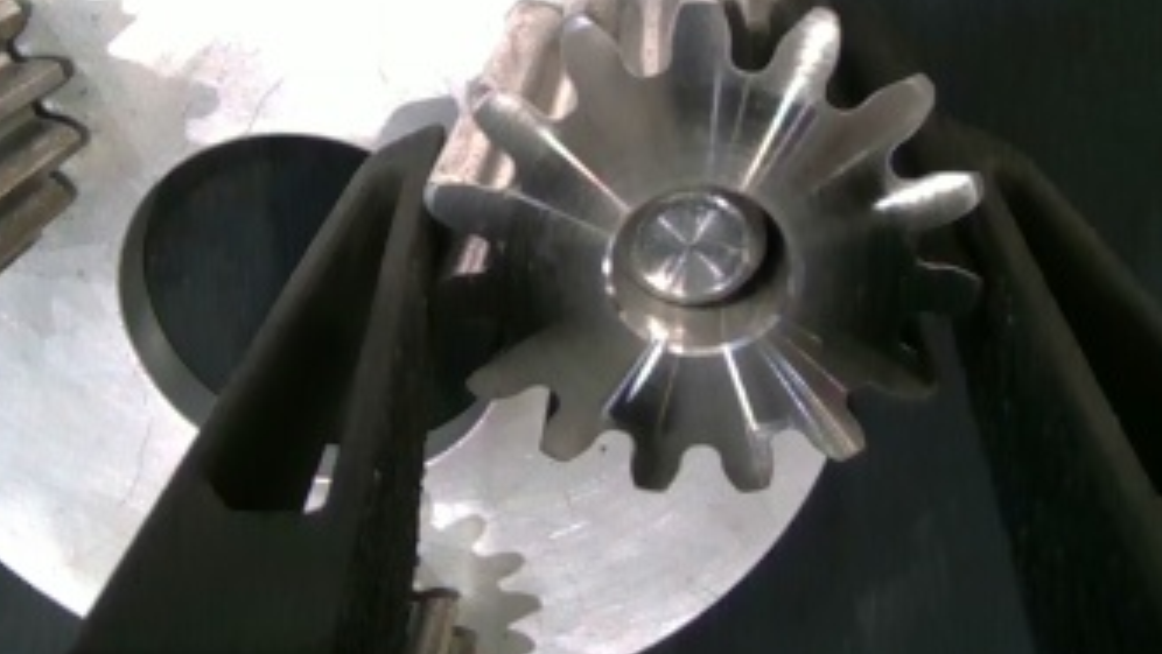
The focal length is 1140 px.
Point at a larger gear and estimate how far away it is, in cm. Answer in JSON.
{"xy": [705, 250], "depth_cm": 9.9}
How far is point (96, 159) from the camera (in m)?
0.134
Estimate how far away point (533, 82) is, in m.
0.100
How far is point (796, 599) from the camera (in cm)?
16.6
